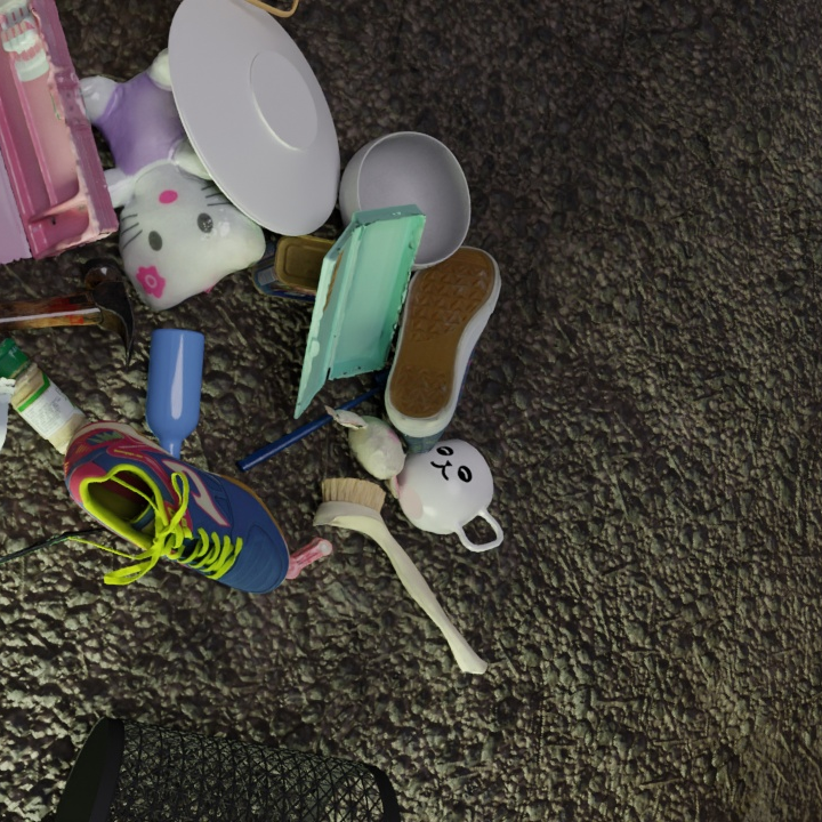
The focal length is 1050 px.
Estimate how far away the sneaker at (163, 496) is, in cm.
90.3
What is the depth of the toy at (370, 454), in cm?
99.9
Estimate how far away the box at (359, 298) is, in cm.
94.7
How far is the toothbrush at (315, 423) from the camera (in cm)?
101.5
